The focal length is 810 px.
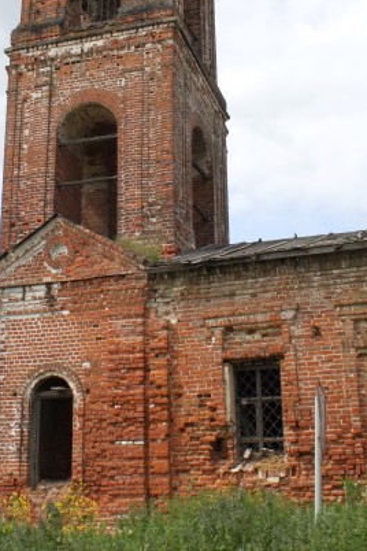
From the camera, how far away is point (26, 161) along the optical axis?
47.8ft

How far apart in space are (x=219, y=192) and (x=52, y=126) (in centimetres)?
386

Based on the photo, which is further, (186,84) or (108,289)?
(186,84)

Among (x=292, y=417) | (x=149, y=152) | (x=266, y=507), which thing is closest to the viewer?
(x=266, y=507)

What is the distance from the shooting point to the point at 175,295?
39.4 feet

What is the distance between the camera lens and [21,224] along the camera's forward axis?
14270 millimetres

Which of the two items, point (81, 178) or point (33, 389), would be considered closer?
point (33, 389)

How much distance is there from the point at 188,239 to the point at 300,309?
329 centimetres

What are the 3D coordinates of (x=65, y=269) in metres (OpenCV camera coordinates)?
(-1.85, -0.10, 12.60)

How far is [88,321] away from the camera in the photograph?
12.3 meters

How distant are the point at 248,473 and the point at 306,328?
2.09m

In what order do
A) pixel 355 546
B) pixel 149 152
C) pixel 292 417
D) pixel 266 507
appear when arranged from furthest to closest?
pixel 149 152 → pixel 292 417 → pixel 266 507 → pixel 355 546

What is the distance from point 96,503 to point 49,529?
161cm

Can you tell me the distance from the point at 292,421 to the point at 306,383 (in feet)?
1.77

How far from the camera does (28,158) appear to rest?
14572 millimetres

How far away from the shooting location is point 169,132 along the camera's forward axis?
1377 cm

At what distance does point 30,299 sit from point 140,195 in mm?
2602

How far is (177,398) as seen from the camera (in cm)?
1171

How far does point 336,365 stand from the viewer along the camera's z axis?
11.1 metres

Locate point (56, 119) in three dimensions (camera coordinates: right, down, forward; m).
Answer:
(-2.32, -2.85, 14.56)

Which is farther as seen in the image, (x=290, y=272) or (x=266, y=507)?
(x=290, y=272)

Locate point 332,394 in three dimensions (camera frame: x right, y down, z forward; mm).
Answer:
(1959, 1550, 10997)

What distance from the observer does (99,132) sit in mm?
15806
